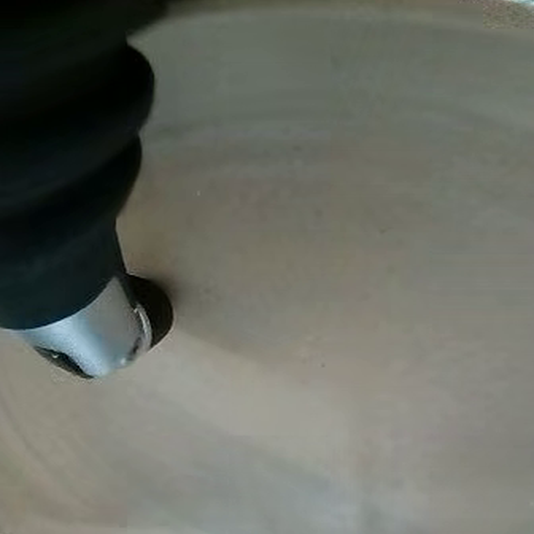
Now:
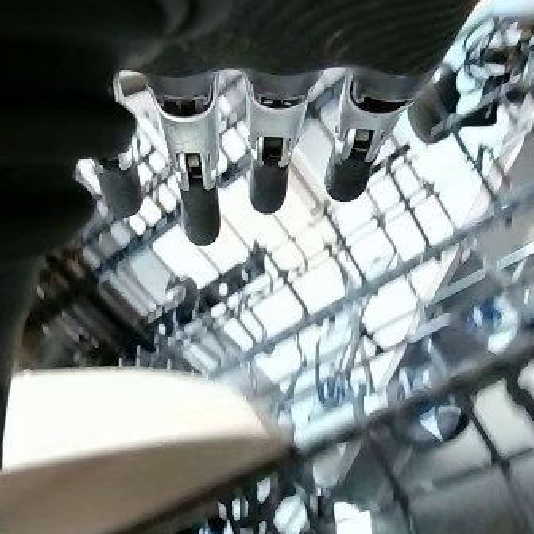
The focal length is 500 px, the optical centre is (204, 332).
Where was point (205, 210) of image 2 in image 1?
moved
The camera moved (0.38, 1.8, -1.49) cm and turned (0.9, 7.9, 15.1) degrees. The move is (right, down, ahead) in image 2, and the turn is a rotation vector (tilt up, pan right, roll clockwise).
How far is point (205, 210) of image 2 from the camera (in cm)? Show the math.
Same point in image 1: it moved, so can't triangulate
Depth by eye: about 16.3 cm
